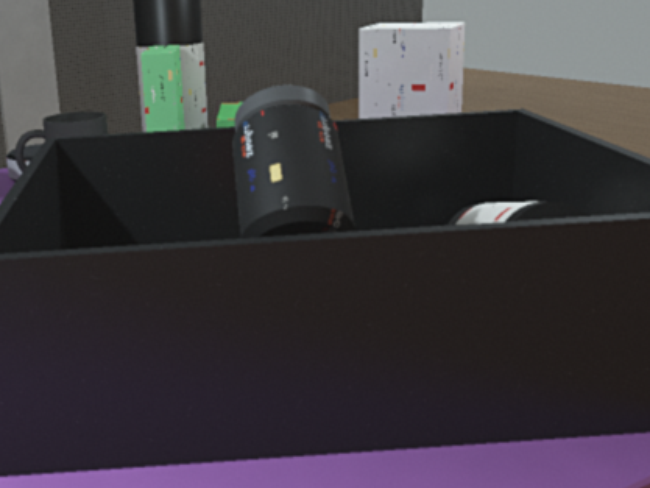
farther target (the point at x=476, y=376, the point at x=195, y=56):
The point at x=195, y=56
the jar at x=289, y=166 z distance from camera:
44.8 cm
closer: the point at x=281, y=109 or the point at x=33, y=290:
The point at x=33, y=290
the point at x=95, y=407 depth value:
40.4 cm
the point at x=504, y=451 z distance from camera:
44.5 cm
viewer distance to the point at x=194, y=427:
41.7 cm
